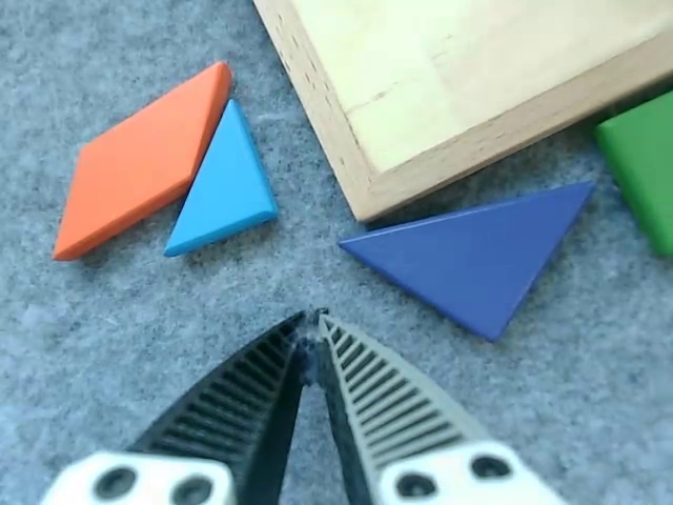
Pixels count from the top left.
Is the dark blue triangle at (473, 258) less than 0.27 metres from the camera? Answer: yes
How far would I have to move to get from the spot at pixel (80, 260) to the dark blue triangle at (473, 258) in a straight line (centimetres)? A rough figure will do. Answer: 12 centimetres
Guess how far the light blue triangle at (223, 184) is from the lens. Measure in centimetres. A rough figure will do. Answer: 13 centimetres
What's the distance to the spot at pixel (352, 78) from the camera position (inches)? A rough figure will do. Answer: 5 inches
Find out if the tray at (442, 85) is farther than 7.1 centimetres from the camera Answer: yes
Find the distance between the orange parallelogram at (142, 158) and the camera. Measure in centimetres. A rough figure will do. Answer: 14 centimetres
